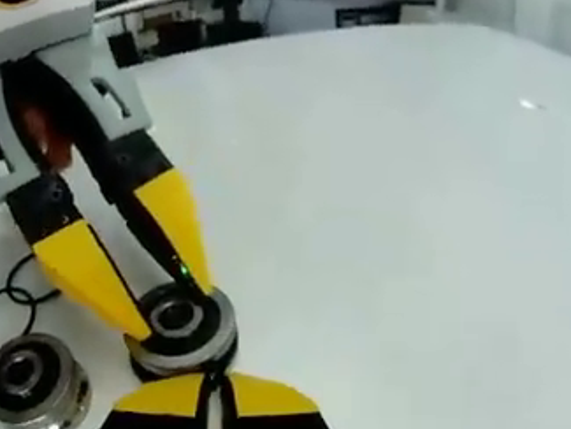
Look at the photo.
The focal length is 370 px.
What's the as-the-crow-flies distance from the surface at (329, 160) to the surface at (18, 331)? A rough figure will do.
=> Looks like 9 inches.
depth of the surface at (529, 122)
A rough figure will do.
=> Estimated at 12 inches.
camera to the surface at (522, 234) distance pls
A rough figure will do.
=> 7 inches or so.
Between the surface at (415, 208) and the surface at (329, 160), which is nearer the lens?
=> The surface at (415, 208).
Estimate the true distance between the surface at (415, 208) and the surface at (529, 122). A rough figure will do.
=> ~9 inches
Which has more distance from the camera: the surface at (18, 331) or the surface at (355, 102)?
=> That's the surface at (355, 102).
